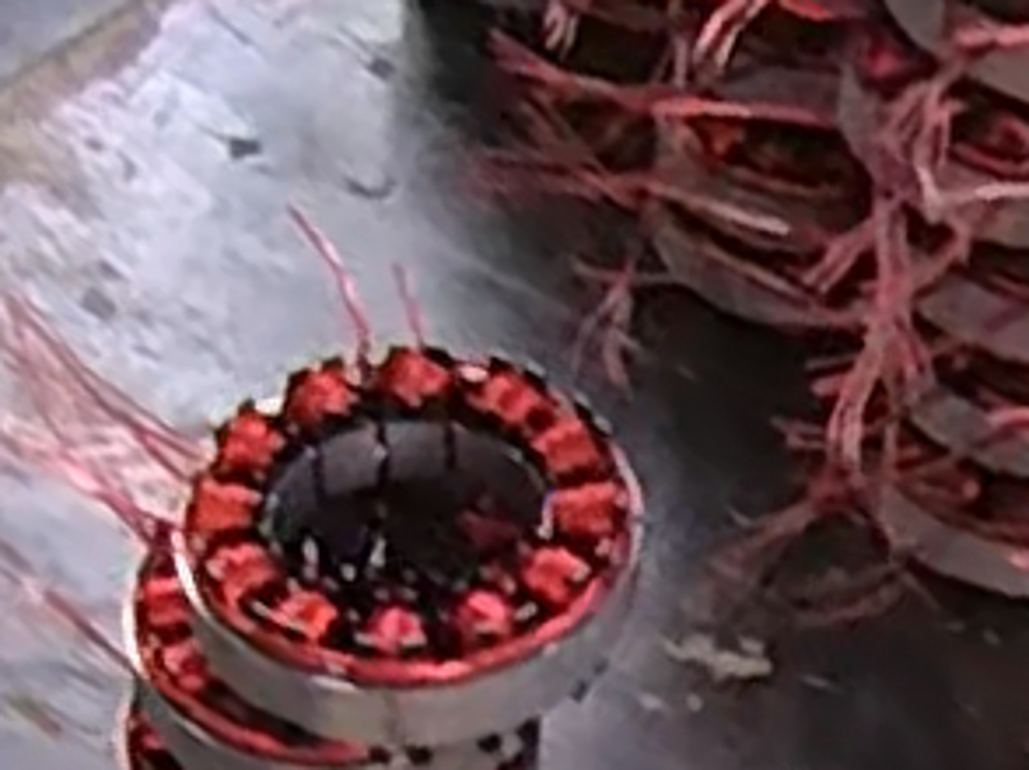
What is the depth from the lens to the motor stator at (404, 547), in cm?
44.9
